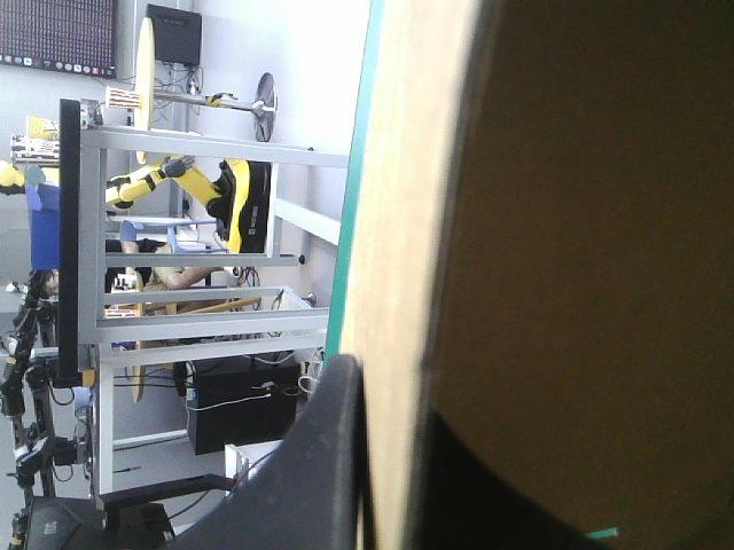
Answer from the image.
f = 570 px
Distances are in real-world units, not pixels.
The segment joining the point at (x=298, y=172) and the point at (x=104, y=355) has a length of 4.9 feet.
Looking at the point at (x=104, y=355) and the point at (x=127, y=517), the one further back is the point at (x=104, y=355).
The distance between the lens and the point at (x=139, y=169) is 11.3 feet.
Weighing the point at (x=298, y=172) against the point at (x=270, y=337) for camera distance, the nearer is the point at (x=270, y=337).
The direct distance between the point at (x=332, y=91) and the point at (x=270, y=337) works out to 3.9 feet.
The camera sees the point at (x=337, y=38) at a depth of 8.6 feet.
